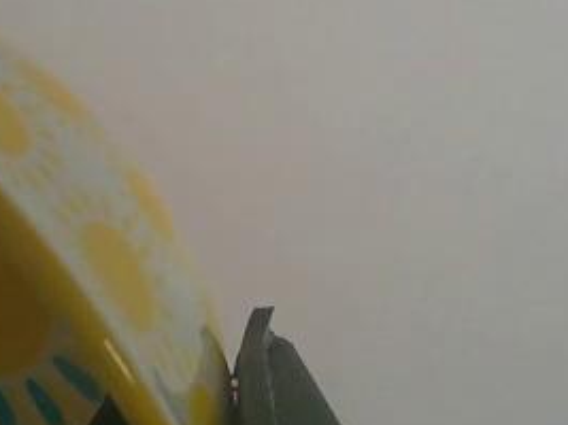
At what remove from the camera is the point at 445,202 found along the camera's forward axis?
0.284m

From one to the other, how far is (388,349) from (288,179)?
0.330 feet

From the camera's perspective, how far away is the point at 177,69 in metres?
0.241

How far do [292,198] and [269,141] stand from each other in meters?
0.026

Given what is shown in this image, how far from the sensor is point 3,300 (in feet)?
0.413

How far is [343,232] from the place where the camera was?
0.294 m

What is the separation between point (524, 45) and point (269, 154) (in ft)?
0.271

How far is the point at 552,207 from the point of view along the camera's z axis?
28.6cm

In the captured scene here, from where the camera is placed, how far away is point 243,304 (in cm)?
32.0

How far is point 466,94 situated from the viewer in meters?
0.251

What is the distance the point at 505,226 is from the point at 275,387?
0.743 ft

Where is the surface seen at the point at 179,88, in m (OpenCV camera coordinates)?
(-0.031, -0.037, 0.247)

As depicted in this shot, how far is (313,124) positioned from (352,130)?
1.2 cm

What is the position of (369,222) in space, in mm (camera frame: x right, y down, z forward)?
(28, 3, 290)

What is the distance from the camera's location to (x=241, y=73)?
243mm

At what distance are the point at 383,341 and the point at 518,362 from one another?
0.055 metres

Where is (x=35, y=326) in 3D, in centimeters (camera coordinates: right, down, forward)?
(-3.7, 1.7, 12.6)

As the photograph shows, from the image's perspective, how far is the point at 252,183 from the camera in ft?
0.904
